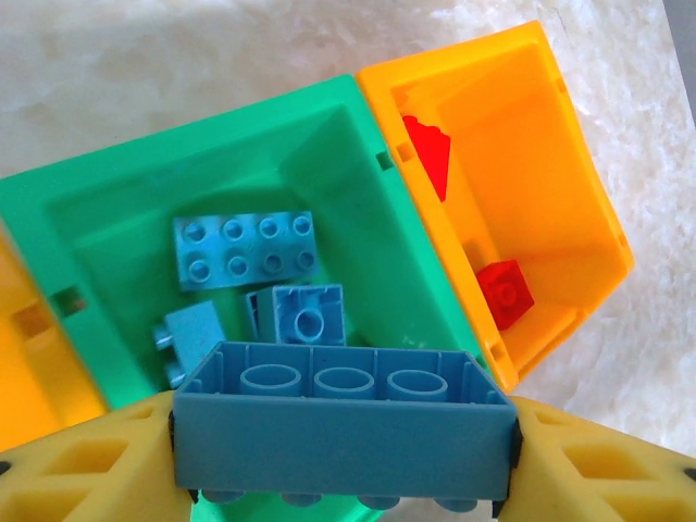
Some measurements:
Please estimate the real-world length of the blue brick, taking its longest visible dimension.
About 0.062 m.

How far back from the lens is the red bricks?
About 0.260 m.

Give an estimate of the distance between the red bricks at (x=506, y=291) and the green bin at (x=327, y=131).
About 0.156 m.

Of the blue brick and the green bin, which lies nearer to the camera?
The blue brick.

